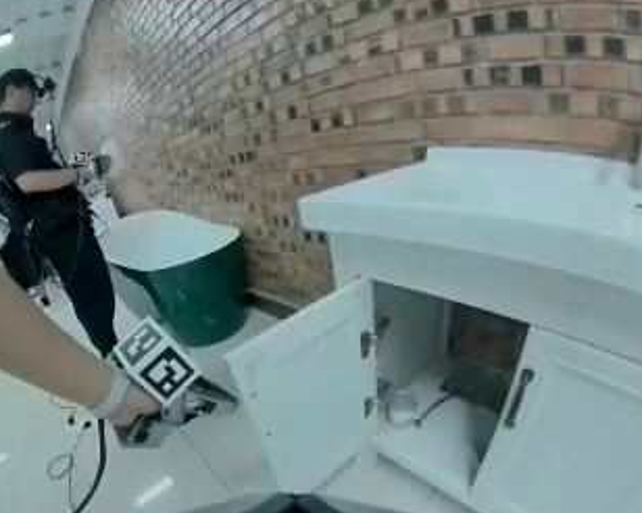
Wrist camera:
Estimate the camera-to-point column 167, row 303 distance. Approximately 145.6 centimeters.
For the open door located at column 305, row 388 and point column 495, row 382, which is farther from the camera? point column 495, row 382
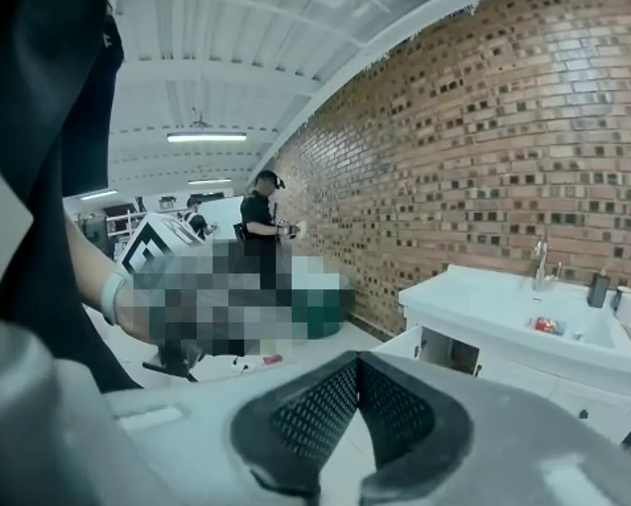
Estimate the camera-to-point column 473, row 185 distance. Approximately 82.0 centimeters.
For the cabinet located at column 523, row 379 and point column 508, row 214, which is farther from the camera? point column 508, row 214
